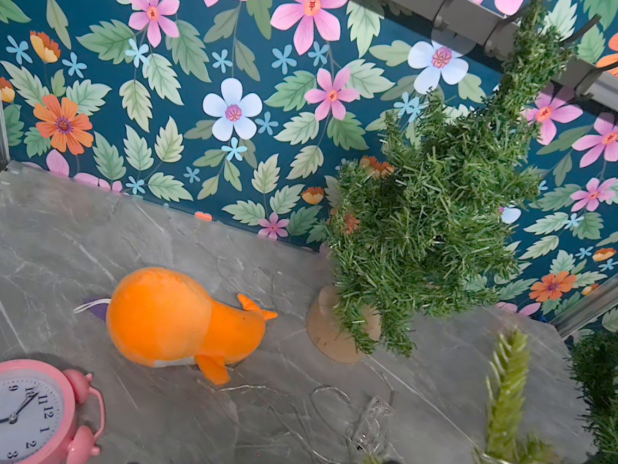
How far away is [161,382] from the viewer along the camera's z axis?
40.5cm

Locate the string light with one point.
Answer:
(373, 421)

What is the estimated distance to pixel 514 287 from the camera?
84.5 cm

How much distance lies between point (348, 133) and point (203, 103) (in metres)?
0.225

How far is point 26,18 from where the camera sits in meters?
0.462

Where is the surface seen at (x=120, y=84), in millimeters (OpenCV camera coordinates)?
(-271, -195, 517)

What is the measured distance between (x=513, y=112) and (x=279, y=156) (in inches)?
13.19

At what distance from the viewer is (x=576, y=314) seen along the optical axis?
0.882 metres

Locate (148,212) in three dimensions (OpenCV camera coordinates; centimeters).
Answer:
(-27.2, -2.9, 59.6)

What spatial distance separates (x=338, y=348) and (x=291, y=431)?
0.139m

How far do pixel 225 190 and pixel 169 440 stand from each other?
38.7 centimetres

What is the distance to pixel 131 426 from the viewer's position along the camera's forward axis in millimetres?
357

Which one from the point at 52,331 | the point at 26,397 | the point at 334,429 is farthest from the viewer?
the point at 334,429

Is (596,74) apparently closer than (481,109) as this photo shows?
No

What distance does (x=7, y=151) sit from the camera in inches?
21.72

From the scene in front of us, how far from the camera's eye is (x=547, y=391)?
0.706m

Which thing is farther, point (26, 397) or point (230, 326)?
point (230, 326)

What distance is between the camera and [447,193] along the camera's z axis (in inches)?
14.83

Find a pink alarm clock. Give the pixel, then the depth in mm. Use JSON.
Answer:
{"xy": [13, 424], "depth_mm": 285}
